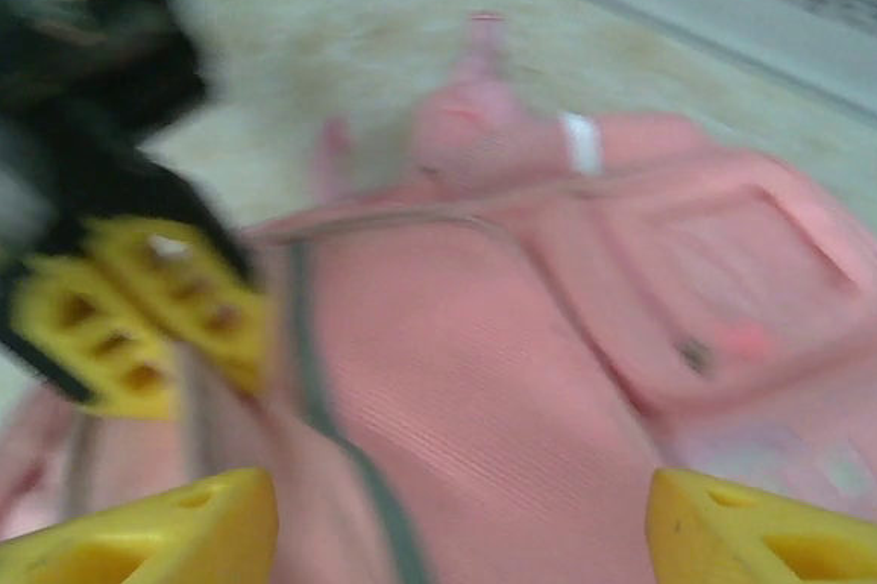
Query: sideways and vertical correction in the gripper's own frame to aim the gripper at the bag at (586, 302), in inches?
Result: right: 2.1 in, down: 1.8 in
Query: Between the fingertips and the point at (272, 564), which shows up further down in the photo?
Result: the point at (272, 564)
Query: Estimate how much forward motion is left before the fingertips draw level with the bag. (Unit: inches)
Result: 5.8 in
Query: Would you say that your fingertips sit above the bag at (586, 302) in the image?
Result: no
